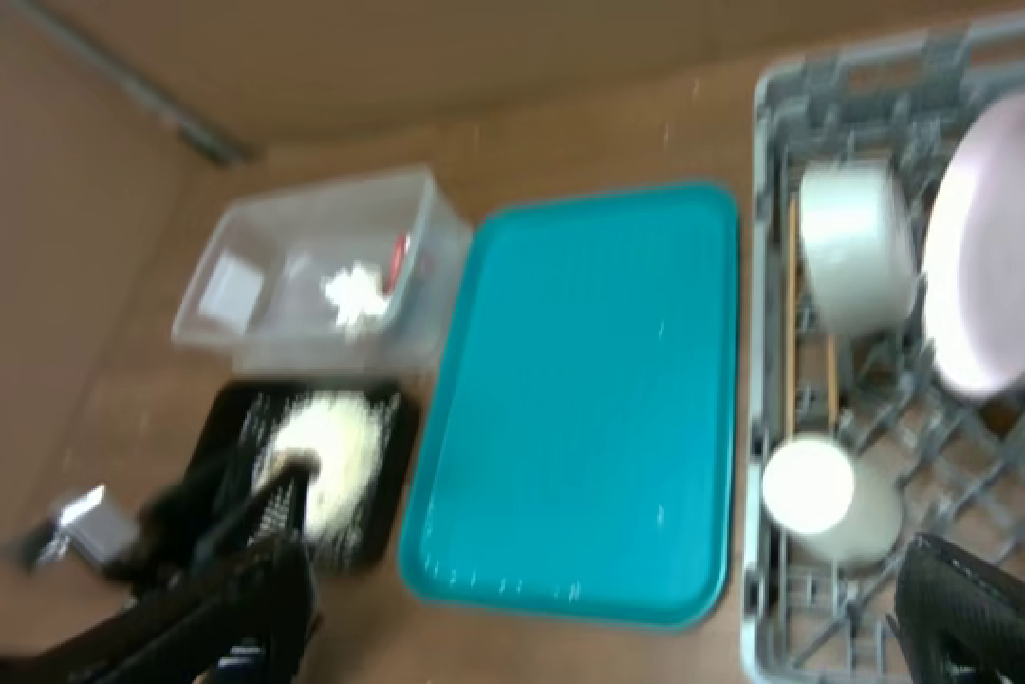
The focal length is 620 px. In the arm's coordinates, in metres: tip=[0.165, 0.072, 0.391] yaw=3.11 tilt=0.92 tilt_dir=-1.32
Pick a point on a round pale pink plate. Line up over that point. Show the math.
Round pale pink plate: at (1018, 227)
Where the gripper would land: (797, 616)
Gap right in the image ~ 0.172 m
Gap up in the image ~ 0.224 m
Image right, in the arm's axes = (cos(yaw), sin(yaw)) = (cos(3.11), sin(3.11)) = (-1.000, 0.032)
Image up, in the arm's axes = (-sin(yaw), cos(yaw)) = (-0.032, -1.000)
Move = gap right * image right + gap up * image up = 0.172 * (-1.000, 0.032) + 0.224 * (-0.032, -1.000) = (-0.179, -0.218) m
Target = tip + move = (0.165, 0.072) + (-0.179, -0.218) = (-0.014, -0.146) m
Length of the move = sqrt((-0.179)**2 + (-0.218)**2) = 0.282 m
Lined up already (within 0.02 m)? 0.282 >= 0.02, so no
